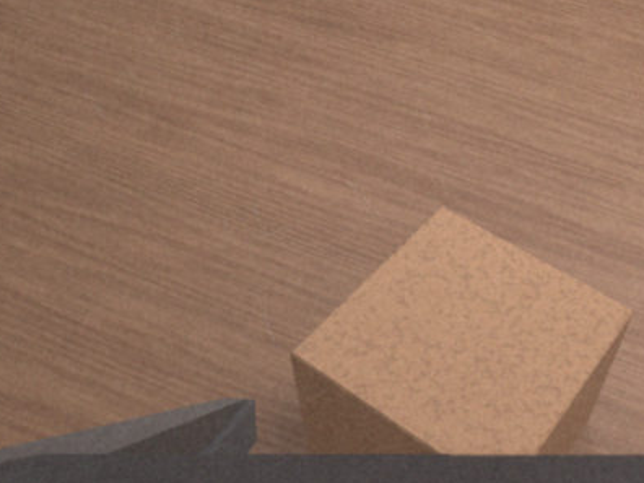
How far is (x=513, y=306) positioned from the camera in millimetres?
250

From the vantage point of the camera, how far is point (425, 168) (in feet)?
1.379

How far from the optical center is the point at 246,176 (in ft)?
1.393

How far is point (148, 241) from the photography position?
39.7cm

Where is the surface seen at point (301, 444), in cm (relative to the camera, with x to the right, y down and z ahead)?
(-0.8, 8.5, 31.3)

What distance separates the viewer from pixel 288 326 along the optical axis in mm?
354

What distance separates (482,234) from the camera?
0.895 feet

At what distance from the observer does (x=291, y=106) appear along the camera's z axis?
46.3cm

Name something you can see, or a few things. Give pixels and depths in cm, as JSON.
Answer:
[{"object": "box", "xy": [457, 352], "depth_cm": 23.9}]

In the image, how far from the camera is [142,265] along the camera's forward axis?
386 millimetres

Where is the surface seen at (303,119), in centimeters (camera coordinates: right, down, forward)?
(-1.0, -7.2, 45.5)
